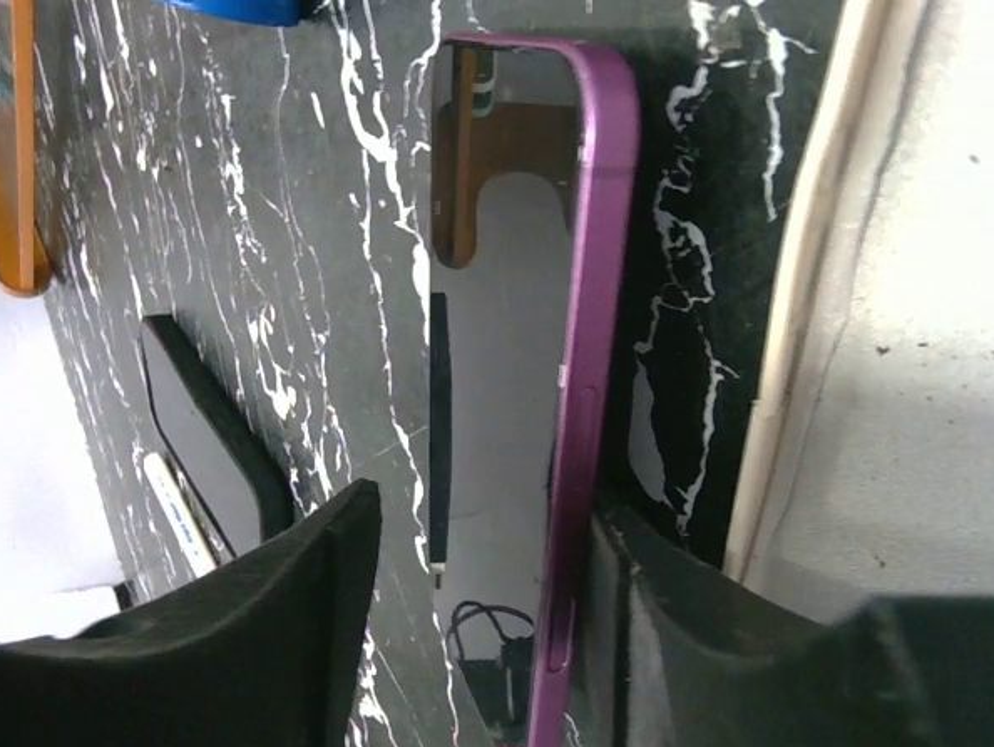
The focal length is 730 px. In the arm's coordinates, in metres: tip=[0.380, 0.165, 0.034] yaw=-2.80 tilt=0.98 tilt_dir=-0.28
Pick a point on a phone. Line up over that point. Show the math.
Phone: pixel (534, 118)
Going straight down, the gripper lands at: (491, 489)
Offset right in the image ≈ 0.017 m
Offset up in the image ≈ 0.071 m
Image right, in the arm's axes = (cos(yaw), sin(yaw)) = (cos(-2.80), sin(-2.80)) = (-0.942, -0.335)
Image up, in the arm's axes = (-sin(yaw), cos(yaw)) = (0.335, -0.942)
Move = offset right × image right + offset up × image up = 0.017 × (-0.942, -0.335) + 0.071 × (0.335, -0.942) = (0.008, -0.073) m
New position = tip + move = (0.380, 0.165) + (0.008, -0.073) = (0.388, 0.092) m
Length of the move = √(0.008² + (-0.073)²) = 0.073 m
Already lined up (within 0.02 m)? 0.073 ≥ 0.02, so no
